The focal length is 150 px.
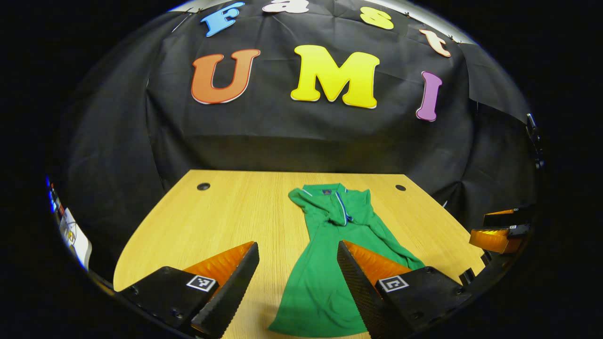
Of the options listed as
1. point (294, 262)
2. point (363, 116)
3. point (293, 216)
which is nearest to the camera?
point (294, 262)

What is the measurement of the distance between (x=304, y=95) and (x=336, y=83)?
13.4 centimetres

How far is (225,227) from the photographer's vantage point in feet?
1.00

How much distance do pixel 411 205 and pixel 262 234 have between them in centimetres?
50.6

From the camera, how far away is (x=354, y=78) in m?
0.44

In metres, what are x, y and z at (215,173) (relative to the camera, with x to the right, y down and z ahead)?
(-0.339, 0.007, 0.548)

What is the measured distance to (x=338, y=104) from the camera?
1.605 feet

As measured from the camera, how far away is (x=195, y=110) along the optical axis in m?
0.42

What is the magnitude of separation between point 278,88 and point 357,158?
453 millimetres

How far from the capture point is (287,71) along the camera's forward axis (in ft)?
1.34

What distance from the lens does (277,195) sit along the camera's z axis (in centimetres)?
45.3

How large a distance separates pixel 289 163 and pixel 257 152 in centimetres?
13.3

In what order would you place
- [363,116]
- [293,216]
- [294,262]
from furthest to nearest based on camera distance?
[363,116] > [293,216] > [294,262]

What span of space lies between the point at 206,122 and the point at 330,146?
1.603 feet

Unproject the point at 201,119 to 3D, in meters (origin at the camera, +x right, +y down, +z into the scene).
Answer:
(-0.359, -0.216, 0.441)

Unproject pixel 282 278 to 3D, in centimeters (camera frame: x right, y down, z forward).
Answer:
(-3.1, 22.1, 20.9)

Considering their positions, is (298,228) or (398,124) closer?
(298,228)

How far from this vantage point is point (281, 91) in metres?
0.45

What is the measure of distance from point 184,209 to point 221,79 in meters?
0.49

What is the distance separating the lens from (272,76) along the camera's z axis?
16.11 inches

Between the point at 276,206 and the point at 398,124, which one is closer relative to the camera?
the point at 276,206

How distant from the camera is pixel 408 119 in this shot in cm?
54.1

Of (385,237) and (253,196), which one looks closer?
(385,237)
